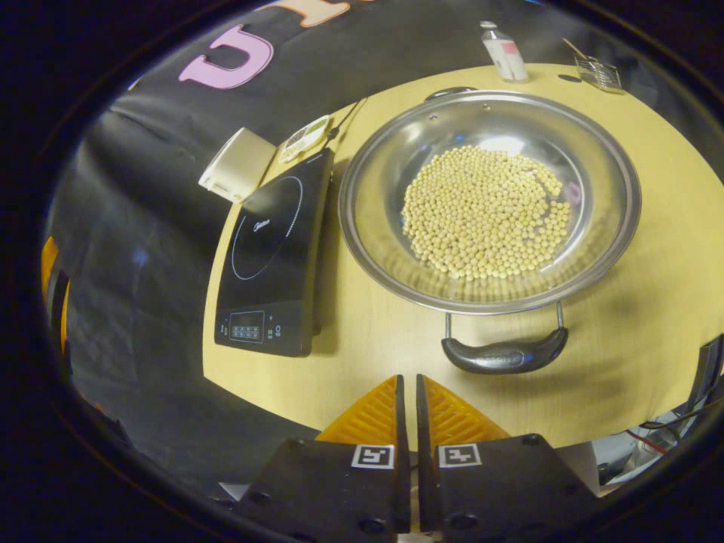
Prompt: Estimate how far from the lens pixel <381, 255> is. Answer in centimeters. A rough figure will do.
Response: 22 centimeters

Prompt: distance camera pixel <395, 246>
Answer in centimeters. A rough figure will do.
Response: 24 centimeters

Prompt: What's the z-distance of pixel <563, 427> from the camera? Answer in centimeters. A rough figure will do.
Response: 11 centimeters

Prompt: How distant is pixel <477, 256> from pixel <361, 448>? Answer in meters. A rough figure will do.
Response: 0.21 meters

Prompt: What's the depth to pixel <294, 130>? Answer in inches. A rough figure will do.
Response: 26 inches

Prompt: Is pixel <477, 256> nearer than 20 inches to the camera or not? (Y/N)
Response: Y

